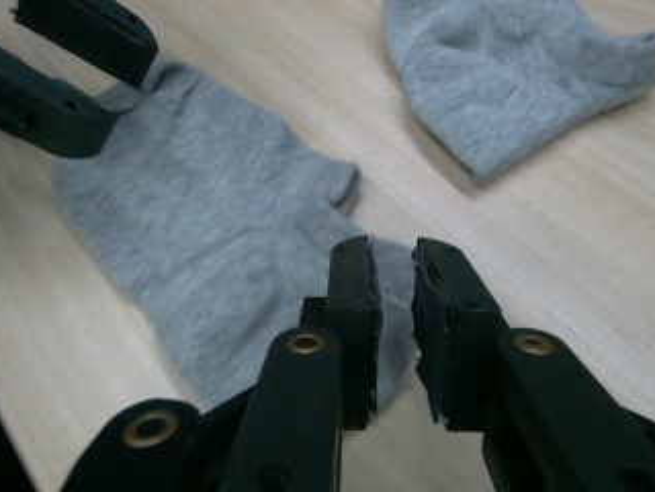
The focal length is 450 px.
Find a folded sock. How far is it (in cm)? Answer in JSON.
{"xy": [518, 70], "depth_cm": 16.0}
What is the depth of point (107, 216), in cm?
15.8
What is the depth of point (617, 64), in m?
0.145
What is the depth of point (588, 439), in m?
0.047
